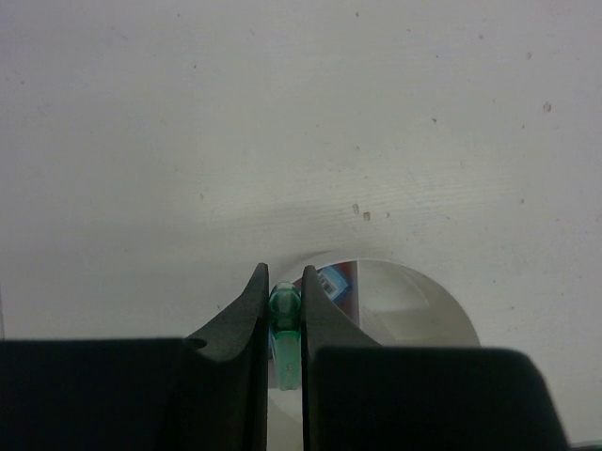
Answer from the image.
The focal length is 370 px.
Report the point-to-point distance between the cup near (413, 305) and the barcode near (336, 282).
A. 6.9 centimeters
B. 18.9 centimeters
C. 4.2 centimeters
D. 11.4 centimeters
A
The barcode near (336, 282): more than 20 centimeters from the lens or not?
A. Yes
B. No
A
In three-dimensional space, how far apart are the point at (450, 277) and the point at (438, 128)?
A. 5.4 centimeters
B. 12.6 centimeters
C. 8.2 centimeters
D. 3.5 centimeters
B
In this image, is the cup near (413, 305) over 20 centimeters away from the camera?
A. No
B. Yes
B
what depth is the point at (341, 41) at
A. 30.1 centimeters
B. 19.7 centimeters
A
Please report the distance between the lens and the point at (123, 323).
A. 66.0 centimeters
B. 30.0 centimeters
B
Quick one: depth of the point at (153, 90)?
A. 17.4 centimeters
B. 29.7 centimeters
B
